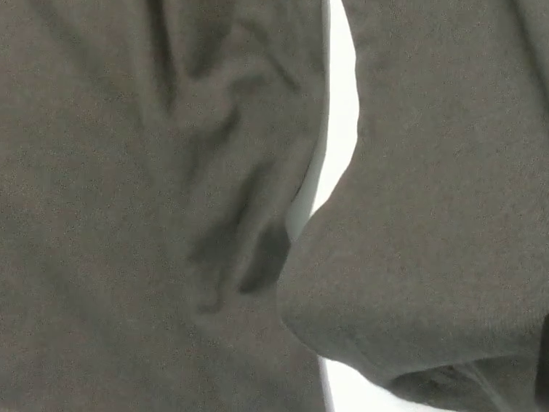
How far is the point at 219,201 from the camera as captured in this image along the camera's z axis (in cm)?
28.5

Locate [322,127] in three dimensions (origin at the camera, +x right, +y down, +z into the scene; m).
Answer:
(0.020, -0.034, 0.280)

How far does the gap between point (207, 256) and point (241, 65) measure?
8.3cm

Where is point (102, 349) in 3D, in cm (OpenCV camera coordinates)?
(-7.3, 6.1, 29.4)

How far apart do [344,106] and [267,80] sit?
3.5 centimetres

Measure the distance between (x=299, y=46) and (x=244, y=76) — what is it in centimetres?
2.7

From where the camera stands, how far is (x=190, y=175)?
11.28 inches

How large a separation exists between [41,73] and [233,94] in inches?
3.31

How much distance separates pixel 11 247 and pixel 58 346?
0.156ft

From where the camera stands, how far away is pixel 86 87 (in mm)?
295

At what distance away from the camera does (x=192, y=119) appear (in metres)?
0.287

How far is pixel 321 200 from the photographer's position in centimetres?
27.9

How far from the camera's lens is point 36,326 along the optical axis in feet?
0.984

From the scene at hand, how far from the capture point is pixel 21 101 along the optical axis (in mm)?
301

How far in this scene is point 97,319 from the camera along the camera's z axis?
0.294 m

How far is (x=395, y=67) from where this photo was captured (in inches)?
9.99

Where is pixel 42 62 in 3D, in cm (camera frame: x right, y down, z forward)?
(-9.9, -6.2, 29.8)

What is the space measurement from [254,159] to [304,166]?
0.022m
